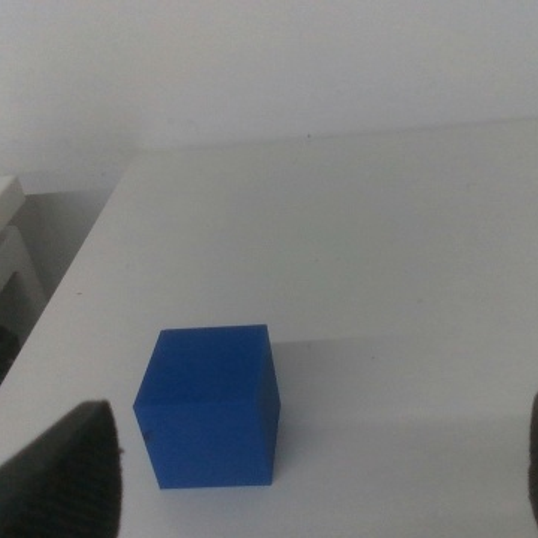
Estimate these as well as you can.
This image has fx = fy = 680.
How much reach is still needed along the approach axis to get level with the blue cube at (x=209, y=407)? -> 0.117 metres
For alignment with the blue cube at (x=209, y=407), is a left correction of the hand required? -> Yes
